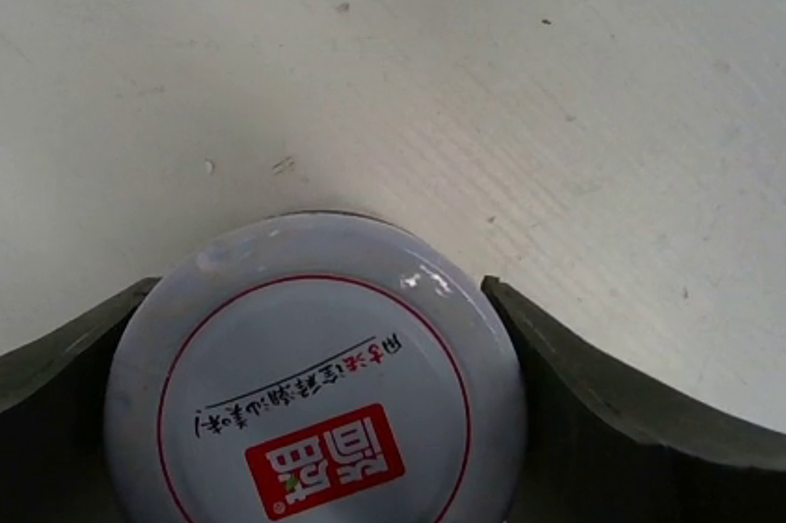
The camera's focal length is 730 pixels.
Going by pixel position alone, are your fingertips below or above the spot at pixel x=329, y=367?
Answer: above
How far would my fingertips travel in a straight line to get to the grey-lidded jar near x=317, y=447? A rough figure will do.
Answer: 5 centimetres
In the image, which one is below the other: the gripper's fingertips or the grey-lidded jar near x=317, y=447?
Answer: the grey-lidded jar near x=317, y=447
